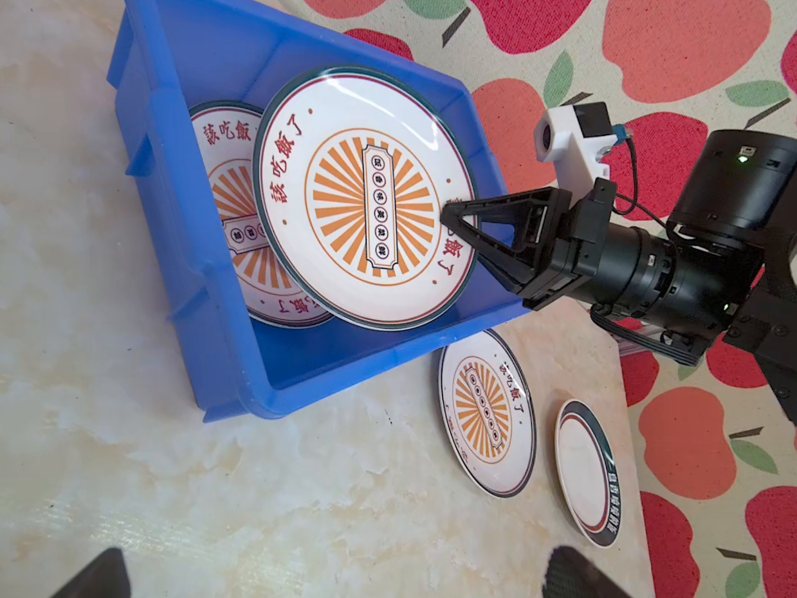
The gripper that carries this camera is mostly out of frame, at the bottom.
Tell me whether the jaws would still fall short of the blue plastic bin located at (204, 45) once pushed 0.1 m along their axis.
yes
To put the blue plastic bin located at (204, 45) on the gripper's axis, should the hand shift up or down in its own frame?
up
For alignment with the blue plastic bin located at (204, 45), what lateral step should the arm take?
left 3 in
